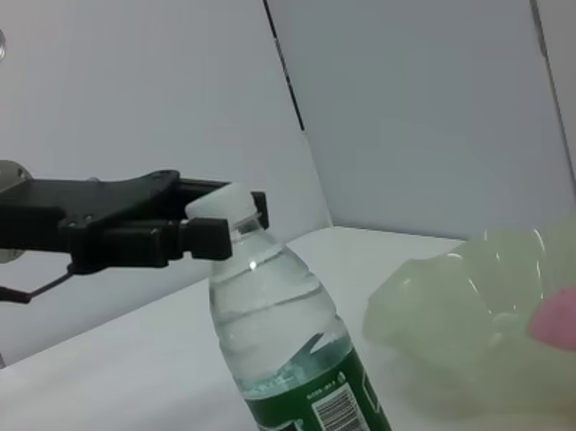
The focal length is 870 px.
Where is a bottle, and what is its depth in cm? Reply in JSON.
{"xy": [285, 343], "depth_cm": 40.8}
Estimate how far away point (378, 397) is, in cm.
56.7
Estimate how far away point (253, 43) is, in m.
0.990
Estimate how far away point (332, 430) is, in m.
0.414
